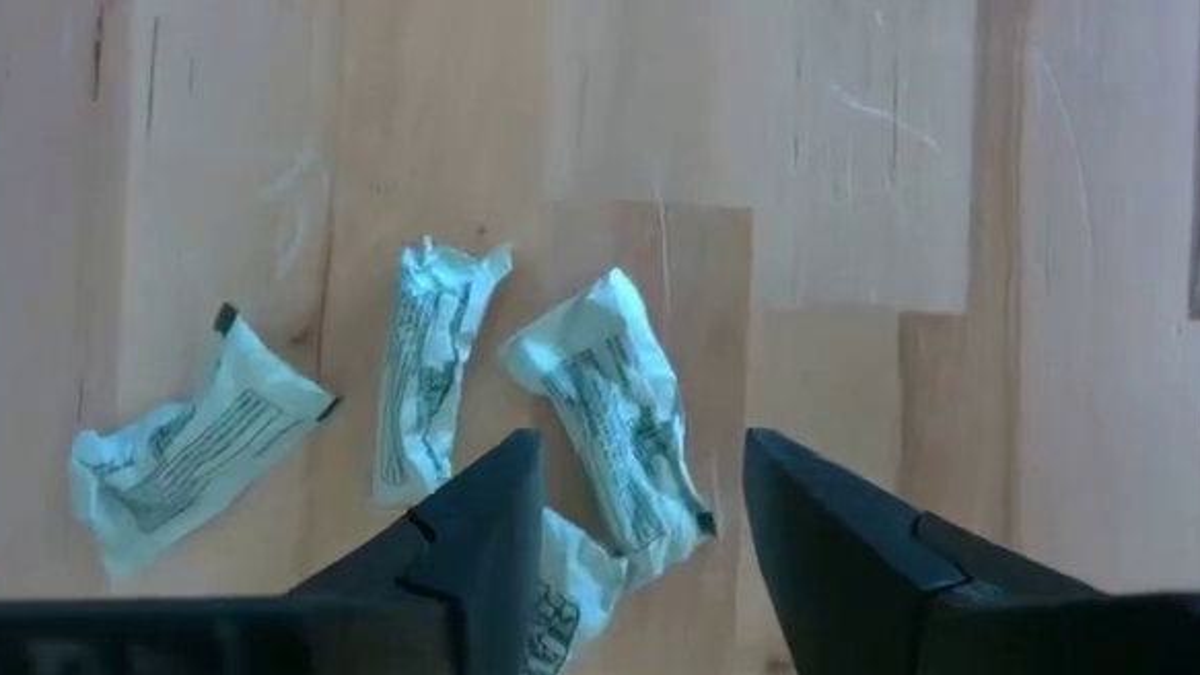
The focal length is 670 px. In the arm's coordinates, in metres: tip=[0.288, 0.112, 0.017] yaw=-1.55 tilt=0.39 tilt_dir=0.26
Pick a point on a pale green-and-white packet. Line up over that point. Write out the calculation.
Pale green-and-white packet: pixel (167, 470)
Going straight down, the gripper lands at: (659, 451)
Gap right in the picture ~ -0.096 m
Gap up in the picture ~ -0.005 m
Picture right, in the arm's axes = (cos(yaw), sin(yaw)) = (cos(-1.55), sin(-1.55)) = (0.021, -1.000)
Picture up, in the arm's axes = (-sin(yaw), cos(yaw)) = (1.000, 0.021)
Move = gap right * picture right + gap up * picture up = -0.096 * (0.021, -1.000) + (-0.005) * (1.000, 0.021) = (-0.007, 0.096) m
New position = tip + move = (0.288, 0.112) + (-0.007, 0.096) = (0.281, 0.208) m
Length of the move = sqrt((-0.007)**2 + 0.096**2) = 0.096 m
Already lined up (within 0.02 m)? 0.096 >= 0.02, so no
